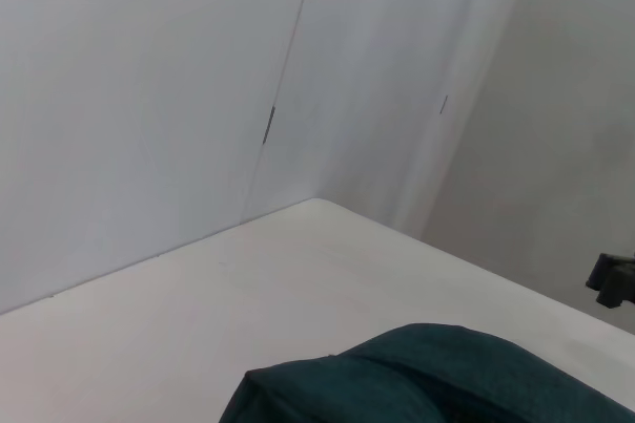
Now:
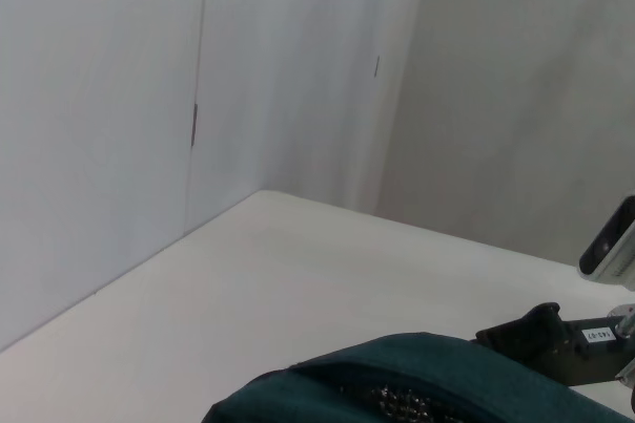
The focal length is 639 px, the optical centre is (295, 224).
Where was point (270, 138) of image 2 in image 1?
[333, 151]
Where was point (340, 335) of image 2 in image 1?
[368, 336]
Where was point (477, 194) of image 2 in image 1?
[522, 245]
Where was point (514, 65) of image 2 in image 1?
[579, 126]
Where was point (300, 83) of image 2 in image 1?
[369, 106]
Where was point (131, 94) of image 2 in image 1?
[223, 87]
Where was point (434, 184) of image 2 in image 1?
[481, 228]
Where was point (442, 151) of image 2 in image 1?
[494, 197]
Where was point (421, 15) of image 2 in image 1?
[495, 63]
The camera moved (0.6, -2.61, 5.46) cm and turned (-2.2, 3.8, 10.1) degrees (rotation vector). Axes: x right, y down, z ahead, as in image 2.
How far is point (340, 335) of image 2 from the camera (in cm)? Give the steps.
Same point in image 1: (368, 336)
Lens distortion: small
Without the rotation = (368, 336) rotated by (2.2, -3.8, -10.1) degrees = (341, 300)
Parallax in y = 300 - 335 = -35 px
Pixels from centre = 300 - 224 = 76 px
Depth = (focal length × move down - pixels from centre × move ahead) / parallax = (639 × (-2.61) - 76 × 5.46) / (-35) = (-1667.79 - 414.96) / (-35) = -2082.75 / (-35) = 59.5 cm
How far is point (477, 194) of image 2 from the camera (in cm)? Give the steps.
Same point in image 1: (522, 245)
Lens distortion: small
Without the rotation = (522, 245) rotated by (2.2, -3.8, -10.1) degrees = (474, 185)
Parallax in y = 185 - 194 = -9 px, too small to triangulate
Depth ≈ 160.2 cm
